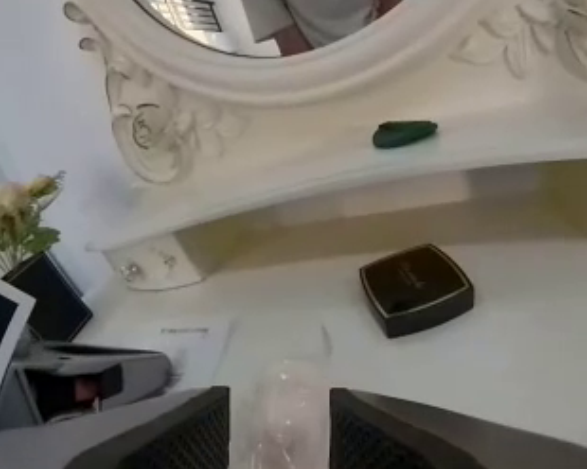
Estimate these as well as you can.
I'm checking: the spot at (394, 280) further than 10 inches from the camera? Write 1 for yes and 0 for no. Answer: 0
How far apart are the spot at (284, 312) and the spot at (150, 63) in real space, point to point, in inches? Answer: 12.8 inches
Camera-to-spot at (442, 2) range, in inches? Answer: 7.5 inches
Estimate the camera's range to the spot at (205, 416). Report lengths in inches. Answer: 3.3 inches
